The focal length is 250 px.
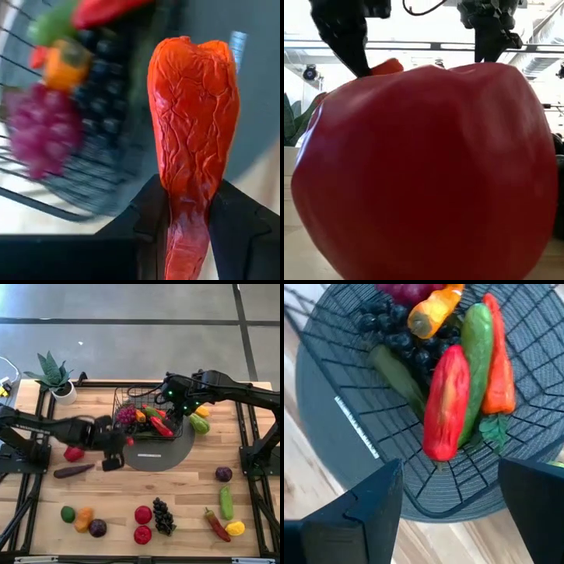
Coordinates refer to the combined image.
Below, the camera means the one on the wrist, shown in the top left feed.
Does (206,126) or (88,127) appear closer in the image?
(206,126)

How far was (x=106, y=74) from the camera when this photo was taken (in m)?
0.242

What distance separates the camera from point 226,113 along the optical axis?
7.4 centimetres

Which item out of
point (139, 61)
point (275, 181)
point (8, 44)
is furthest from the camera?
point (8, 44)

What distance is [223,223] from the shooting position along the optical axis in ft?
0.241

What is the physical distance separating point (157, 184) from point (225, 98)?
39 mm

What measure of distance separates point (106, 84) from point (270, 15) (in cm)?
18.6

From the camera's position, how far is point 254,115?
0.792ft

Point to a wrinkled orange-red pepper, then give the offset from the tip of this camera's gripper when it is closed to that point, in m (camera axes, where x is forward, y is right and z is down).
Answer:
[191,117], offset (-0.033, -0.007, -0.027)

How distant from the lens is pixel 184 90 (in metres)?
0.073

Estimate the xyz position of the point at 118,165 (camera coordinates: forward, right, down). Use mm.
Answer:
(279, -23, 28)

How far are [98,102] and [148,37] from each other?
86 millimetres

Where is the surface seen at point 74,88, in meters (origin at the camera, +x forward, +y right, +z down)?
(0.241, -0.060, -0.048)

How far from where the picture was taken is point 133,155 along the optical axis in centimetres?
27.5

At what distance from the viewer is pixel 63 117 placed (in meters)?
0.243

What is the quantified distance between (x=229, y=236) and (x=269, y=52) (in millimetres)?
239

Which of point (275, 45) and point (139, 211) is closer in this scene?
point (139, 211)

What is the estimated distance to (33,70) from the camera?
1.115 feet
